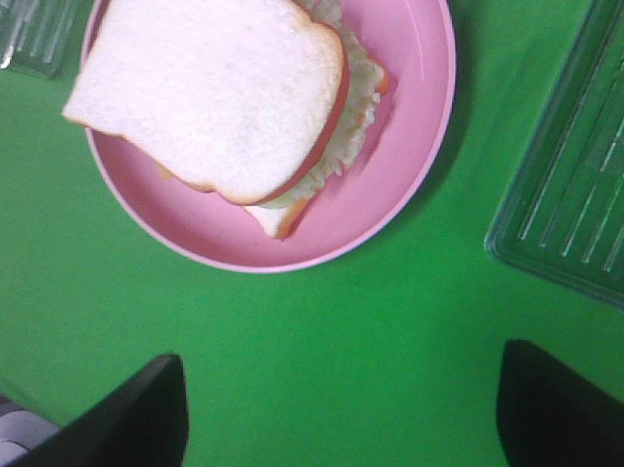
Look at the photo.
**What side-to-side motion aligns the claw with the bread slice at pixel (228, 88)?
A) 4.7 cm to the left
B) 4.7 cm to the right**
A)

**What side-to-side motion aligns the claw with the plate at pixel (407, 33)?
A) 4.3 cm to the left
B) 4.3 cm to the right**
B)

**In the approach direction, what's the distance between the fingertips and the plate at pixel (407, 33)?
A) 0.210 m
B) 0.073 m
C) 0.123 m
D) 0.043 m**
A)

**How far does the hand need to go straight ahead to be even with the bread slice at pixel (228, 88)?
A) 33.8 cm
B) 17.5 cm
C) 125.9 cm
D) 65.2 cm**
B)

